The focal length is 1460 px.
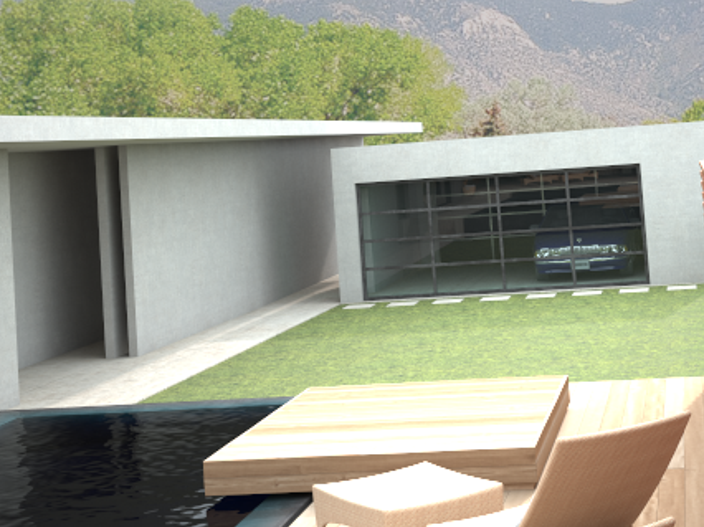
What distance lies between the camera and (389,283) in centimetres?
2669

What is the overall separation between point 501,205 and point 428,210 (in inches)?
51.9

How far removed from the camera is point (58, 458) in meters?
11.0

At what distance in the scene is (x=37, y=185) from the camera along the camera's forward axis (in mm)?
21669

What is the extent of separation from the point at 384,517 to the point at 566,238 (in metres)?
19.0

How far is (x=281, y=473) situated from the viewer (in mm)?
9042

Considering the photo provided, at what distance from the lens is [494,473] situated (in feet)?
28.7

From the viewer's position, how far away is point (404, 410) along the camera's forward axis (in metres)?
10.2

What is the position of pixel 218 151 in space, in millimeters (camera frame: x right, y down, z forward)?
(-2264, -1923, 25153)

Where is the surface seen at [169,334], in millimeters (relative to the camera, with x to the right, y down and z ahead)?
(-2707, 1013, 22550)

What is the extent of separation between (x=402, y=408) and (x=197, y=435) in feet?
6.16

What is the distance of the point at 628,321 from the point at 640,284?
16.3 ft

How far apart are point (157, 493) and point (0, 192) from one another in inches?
335

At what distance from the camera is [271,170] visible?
92.7 feet

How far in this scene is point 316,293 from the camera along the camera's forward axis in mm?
29034

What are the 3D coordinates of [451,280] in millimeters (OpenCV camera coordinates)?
(1793, 281, 26438)

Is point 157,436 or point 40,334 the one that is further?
point 40,334

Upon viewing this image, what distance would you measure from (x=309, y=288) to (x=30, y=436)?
1831 centimetres

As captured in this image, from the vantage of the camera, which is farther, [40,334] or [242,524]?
[40,334]

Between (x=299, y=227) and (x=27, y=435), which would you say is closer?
(x=27, y=435)

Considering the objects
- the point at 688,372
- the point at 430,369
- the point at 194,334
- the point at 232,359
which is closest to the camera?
the point at 688,372

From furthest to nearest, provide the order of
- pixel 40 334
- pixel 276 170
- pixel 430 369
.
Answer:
pixel 276 170 → pixel 40 334 → pixel 430 369

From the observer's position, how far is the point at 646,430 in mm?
6159
